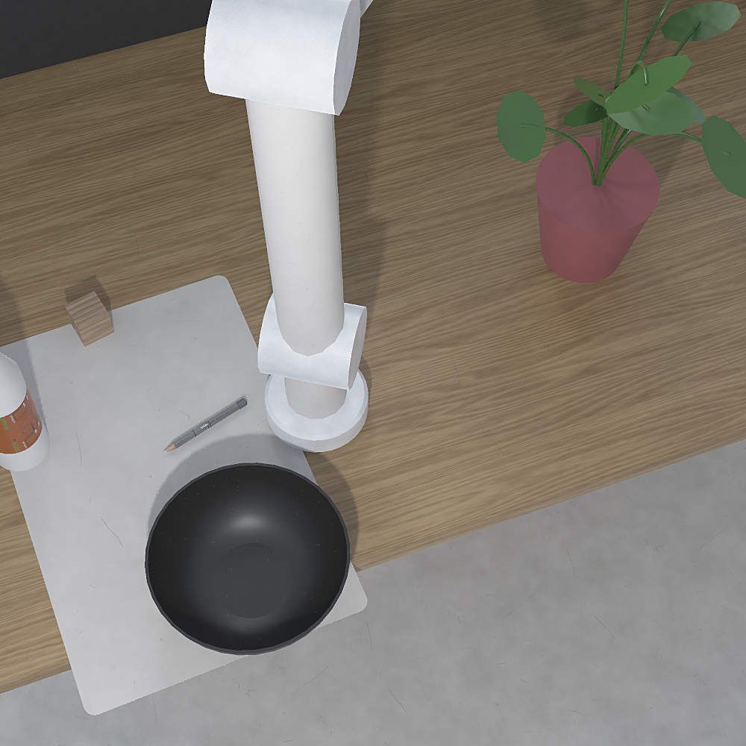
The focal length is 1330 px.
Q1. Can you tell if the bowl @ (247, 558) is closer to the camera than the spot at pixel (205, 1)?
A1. Yep.

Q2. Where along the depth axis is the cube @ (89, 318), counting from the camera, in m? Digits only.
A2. 1.45

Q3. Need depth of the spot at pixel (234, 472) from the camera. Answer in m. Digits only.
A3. 1.33

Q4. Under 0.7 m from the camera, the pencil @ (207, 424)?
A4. Nope.

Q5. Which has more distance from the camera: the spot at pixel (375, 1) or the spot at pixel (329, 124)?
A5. spot at pixel (375, 1)

